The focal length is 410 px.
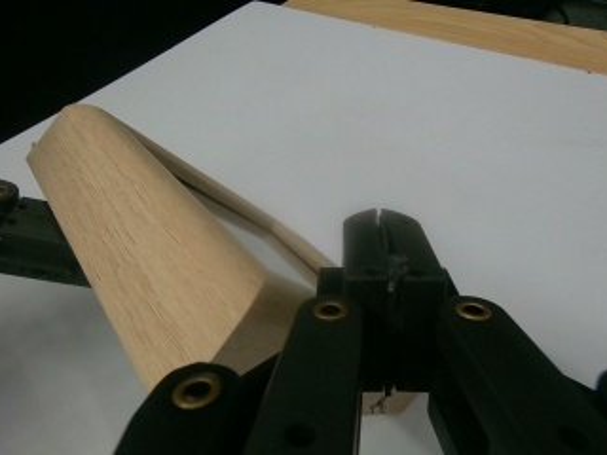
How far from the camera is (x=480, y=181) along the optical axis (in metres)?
0.235

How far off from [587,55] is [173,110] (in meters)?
0.357

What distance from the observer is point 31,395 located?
223 mm

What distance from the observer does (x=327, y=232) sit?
242 mm

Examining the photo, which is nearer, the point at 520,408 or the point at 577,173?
the point at 520,408

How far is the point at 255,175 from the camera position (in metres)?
0.293

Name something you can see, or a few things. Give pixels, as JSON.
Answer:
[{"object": "slim wooden strip", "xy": [249, 215]}]

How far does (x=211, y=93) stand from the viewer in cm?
38.9

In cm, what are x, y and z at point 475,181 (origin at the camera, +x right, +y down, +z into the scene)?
(10.2, -2.7, 23.6)

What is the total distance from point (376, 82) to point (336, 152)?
0.088 m

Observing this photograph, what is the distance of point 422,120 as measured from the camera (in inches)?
11.23

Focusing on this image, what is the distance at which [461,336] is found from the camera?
0.205 ft

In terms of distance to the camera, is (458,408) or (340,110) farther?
(340,110)

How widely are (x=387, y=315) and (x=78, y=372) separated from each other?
20.6 cm

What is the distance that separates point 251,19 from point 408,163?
32.4 cm

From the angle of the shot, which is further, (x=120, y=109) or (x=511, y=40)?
(x=120, y=109)

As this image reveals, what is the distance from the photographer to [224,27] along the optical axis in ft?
1.598

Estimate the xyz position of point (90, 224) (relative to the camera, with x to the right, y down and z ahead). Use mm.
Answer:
(-55, -1, 111)
